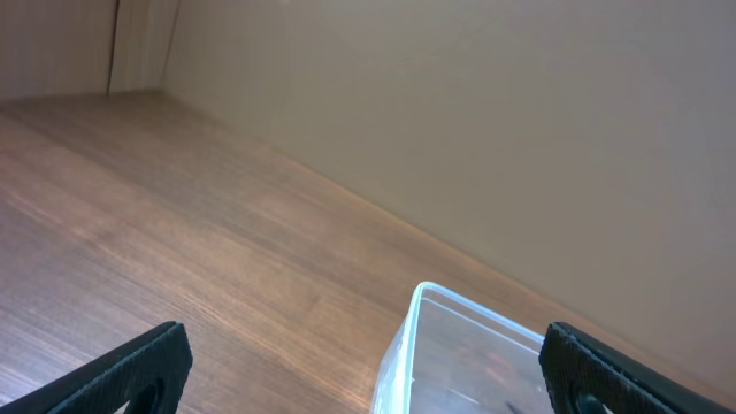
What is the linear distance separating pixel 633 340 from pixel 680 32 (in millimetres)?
489

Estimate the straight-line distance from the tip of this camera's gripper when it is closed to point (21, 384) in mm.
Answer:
268

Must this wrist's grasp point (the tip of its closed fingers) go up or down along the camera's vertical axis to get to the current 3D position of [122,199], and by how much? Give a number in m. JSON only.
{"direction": "up", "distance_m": 0.043}

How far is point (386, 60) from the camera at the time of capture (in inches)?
22.67

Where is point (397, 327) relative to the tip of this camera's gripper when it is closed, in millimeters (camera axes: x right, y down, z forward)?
(33, 102, 329)

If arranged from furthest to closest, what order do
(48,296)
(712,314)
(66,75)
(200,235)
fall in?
1. (712,314)
2. (66,75)
3. (200,235)
4. (48,296)

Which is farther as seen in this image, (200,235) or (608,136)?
(608,136)

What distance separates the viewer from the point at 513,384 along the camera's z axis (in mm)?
362

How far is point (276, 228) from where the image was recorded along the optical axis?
48.3cm

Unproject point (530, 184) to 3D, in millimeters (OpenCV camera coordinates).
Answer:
(256, -37, 590)

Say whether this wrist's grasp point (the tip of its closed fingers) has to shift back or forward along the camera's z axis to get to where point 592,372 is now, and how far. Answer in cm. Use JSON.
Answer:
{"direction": "back", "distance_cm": 2.1}

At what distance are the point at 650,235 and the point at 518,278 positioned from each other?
20.9cm

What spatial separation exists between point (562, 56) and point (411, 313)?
0.434 m

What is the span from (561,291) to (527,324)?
5.64 inches

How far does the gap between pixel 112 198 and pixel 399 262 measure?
36.2 centimetres

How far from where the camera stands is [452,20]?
1.746ft

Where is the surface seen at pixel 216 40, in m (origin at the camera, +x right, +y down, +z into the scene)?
(-0.260, -0.285, 0.632)

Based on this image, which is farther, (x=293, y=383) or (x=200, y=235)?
(x=200, y=235)

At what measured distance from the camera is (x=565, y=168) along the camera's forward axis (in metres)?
0.568

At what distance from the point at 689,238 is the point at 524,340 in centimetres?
41.3

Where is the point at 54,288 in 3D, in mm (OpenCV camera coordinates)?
(-249, 63, 292)

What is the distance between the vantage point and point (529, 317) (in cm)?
56.6

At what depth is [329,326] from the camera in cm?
38.2

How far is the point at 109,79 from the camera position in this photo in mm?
586

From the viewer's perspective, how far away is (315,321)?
37.8cm

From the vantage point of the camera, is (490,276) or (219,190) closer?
(219,190)

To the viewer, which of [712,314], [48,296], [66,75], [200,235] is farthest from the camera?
[712,314]
